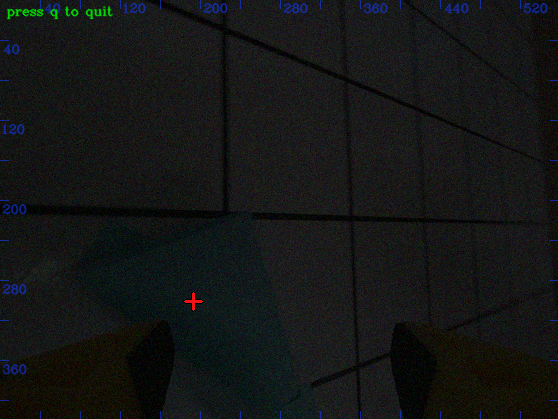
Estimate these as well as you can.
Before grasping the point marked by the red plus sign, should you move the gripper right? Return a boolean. false
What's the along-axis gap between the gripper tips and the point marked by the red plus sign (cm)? 4.0
